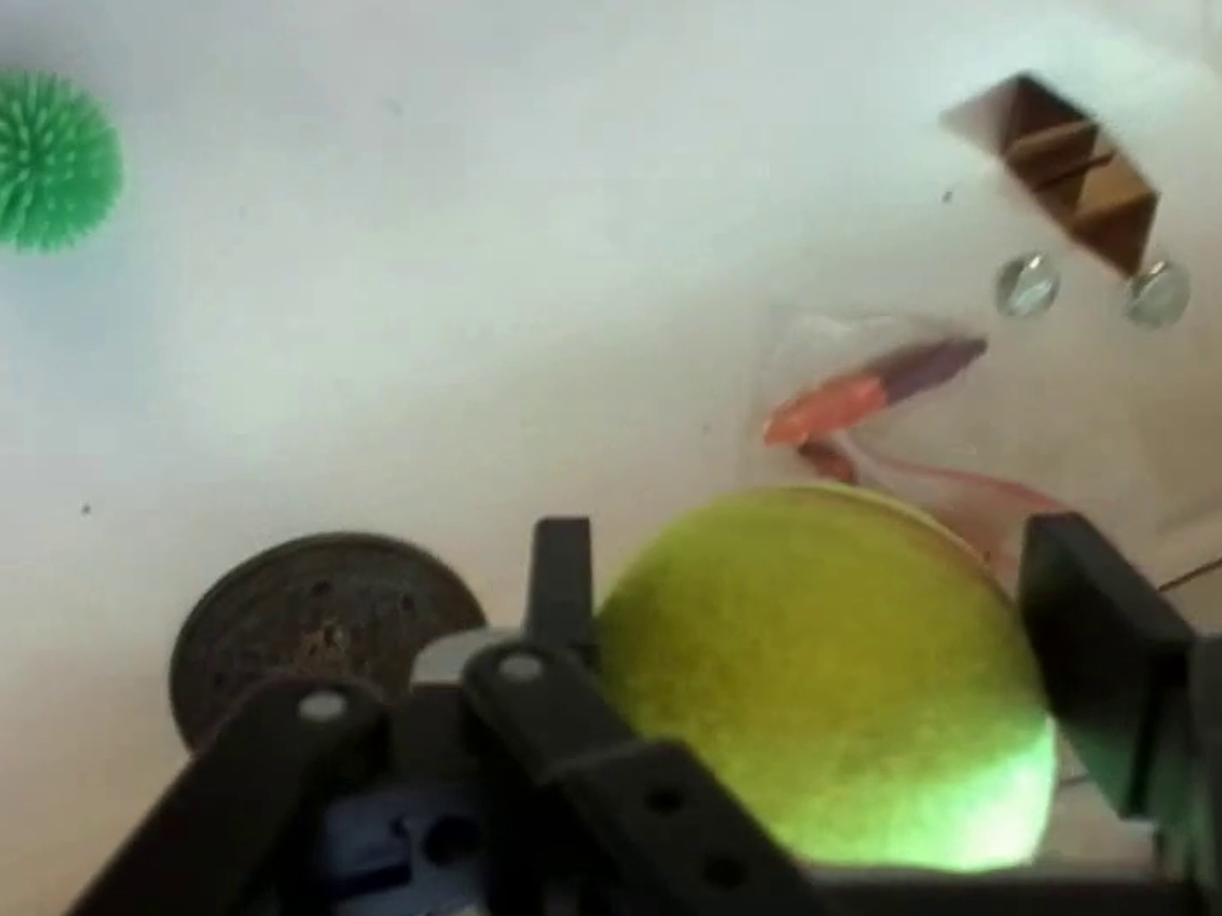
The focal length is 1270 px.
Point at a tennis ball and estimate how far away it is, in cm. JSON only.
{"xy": [809, 626], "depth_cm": 14.3}
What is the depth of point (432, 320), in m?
0.339
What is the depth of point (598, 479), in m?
0.372
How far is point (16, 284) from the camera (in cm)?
30.8
